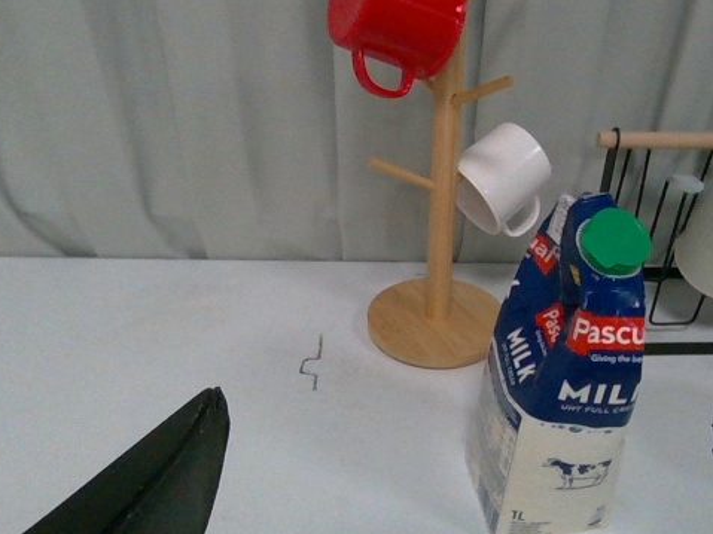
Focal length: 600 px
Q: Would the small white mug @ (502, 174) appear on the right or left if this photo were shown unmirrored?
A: right
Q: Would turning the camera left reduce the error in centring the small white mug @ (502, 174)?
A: no
